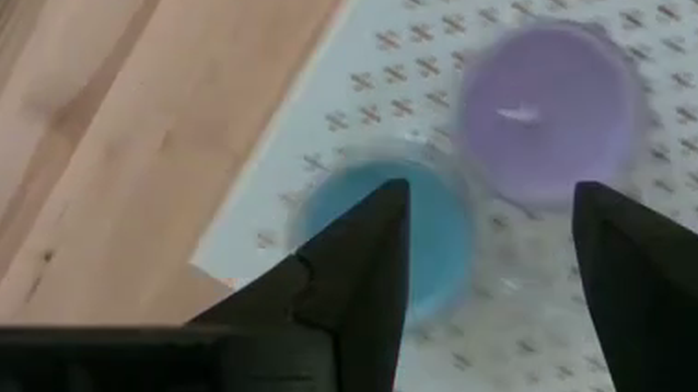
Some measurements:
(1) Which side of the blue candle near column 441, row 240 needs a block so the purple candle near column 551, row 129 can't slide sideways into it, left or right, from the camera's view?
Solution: Right
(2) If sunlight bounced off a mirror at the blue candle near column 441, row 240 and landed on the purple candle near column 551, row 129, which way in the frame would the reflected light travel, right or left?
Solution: Right
